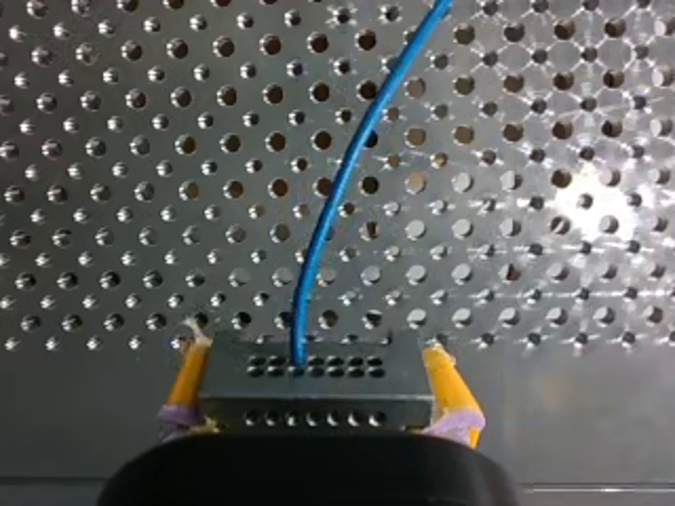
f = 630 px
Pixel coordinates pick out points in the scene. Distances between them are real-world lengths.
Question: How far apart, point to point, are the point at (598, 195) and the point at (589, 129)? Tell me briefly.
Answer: Approximately 2.7 cm.

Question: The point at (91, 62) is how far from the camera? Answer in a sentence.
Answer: I'd say 27.5 cm.

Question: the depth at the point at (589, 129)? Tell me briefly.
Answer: 27.1 cm, roughly.

